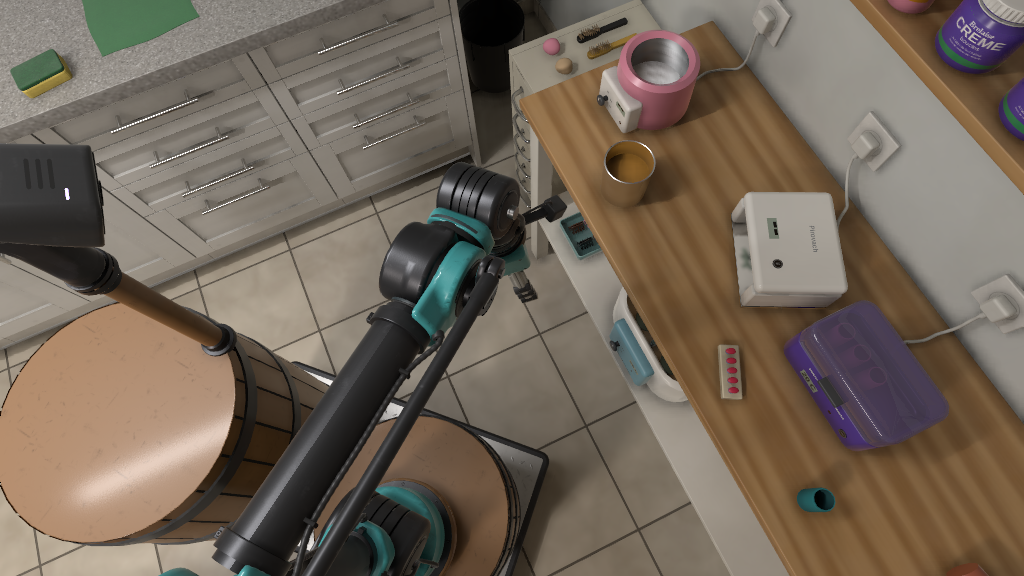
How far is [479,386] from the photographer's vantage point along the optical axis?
1.91 meters

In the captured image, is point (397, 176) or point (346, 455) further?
point (397, 176)

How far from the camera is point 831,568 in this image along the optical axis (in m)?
0.97

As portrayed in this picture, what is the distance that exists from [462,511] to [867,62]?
1071 millimetres

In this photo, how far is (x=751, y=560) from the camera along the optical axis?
4.639 ft

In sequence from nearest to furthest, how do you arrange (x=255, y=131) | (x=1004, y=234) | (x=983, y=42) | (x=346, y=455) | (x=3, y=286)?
1. (x=346, y=455)
2. (x=983, y=42)
3. (x=1004, y=234)
4. (x=255, y=131)
5. (x=3, y=286)

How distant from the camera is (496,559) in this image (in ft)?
3.45

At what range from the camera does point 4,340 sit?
1972mm

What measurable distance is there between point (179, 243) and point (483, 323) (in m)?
0.97

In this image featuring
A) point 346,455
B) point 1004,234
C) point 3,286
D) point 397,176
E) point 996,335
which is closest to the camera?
point 346,455

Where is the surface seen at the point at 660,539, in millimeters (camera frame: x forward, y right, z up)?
(1730, 433, -733)

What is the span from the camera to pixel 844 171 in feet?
3.92

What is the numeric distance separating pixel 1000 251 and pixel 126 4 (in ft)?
5.80

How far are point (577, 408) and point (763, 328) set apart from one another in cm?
85.5

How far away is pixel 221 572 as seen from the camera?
1.74 meters

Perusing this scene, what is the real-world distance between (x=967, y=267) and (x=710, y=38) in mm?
716

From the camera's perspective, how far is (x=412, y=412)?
1.591 feet

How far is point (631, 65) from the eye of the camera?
3.919ft

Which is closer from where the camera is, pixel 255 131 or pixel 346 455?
pixel 346 455

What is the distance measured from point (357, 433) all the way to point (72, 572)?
1825mm

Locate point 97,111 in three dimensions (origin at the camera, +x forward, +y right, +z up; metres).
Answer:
(1.325, -0.925, 0.394)

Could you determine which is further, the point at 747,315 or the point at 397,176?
the point at 397,176

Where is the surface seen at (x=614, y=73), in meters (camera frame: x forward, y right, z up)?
(1.233, 0.213, 0.445)
